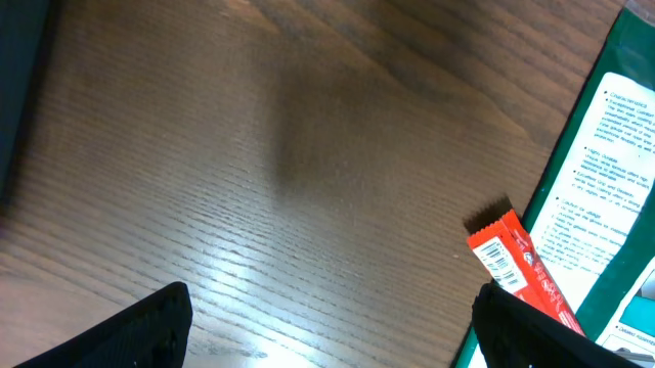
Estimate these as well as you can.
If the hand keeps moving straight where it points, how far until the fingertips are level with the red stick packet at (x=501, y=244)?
Approximately 85 mm
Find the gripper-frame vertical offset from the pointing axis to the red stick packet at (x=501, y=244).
Down 43 mm
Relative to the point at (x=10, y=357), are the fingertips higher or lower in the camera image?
Higher
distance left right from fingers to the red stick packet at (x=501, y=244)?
Right 99 mm
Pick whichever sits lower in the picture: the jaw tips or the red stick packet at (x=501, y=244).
The jaw tips
